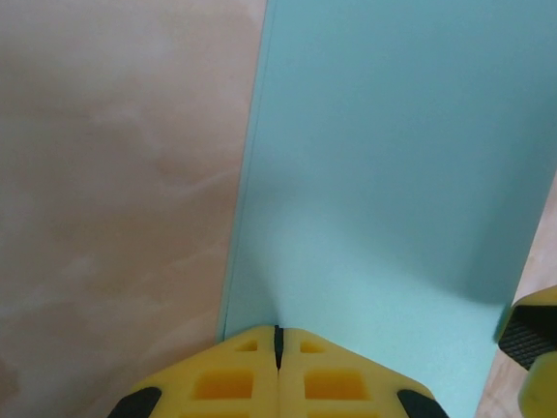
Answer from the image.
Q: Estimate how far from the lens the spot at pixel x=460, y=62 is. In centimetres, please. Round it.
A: 11 cm or so.
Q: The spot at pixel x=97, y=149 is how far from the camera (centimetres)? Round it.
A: The camera is 6 cm from the spot at pixel x=97, y=149.
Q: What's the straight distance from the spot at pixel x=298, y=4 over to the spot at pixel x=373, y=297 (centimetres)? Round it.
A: Looks like 8 cm.
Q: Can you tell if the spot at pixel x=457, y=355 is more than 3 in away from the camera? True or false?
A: True.
